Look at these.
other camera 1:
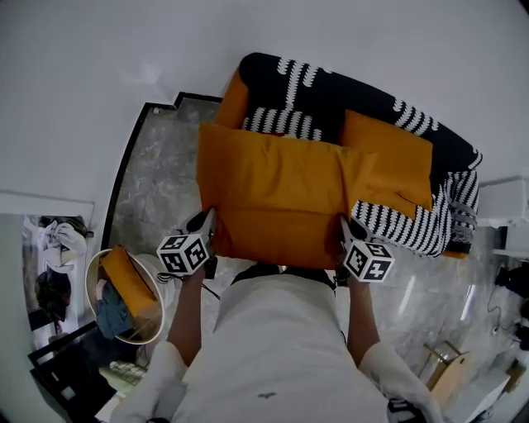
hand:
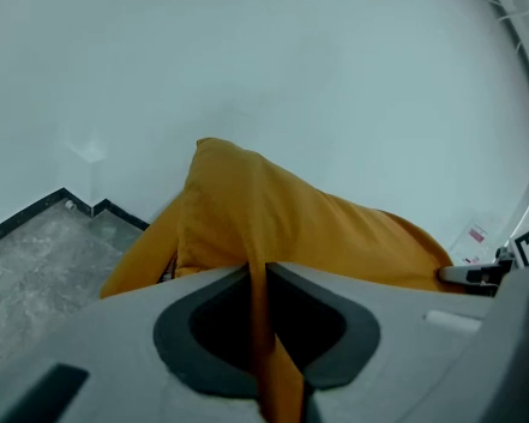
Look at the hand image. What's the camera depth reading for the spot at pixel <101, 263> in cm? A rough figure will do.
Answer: 78 cm
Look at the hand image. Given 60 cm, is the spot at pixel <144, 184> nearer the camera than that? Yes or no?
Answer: no
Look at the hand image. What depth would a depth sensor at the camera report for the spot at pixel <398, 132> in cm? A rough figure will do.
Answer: 74 cm
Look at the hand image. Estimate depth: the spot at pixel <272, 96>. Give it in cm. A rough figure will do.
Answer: 66 cm
